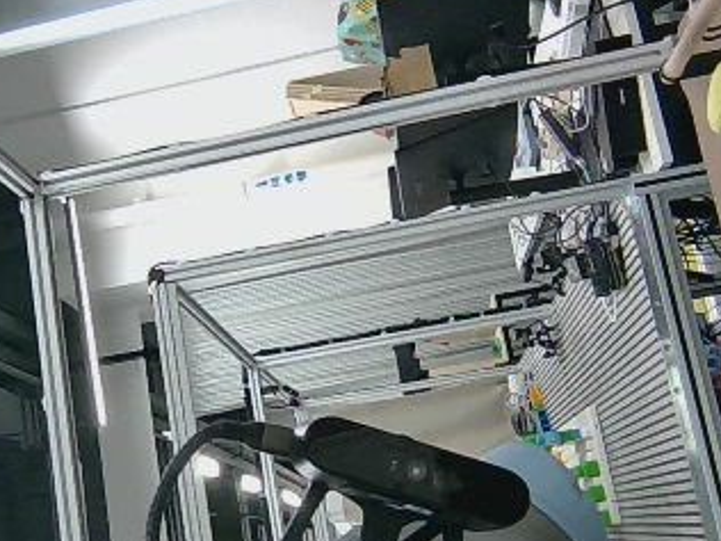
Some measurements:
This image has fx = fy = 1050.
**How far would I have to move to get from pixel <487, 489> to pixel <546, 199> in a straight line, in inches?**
I get 75.6 inches.

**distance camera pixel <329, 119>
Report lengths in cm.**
Its depth is about 151.8 centimetres.

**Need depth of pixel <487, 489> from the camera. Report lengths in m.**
Roughly 0.398 metres.

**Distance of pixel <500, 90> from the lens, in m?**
About 1.525 metres from the camera.

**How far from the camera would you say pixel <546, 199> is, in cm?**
Looks like 227.4 centimetres.

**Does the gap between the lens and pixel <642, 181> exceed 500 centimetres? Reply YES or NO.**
NO

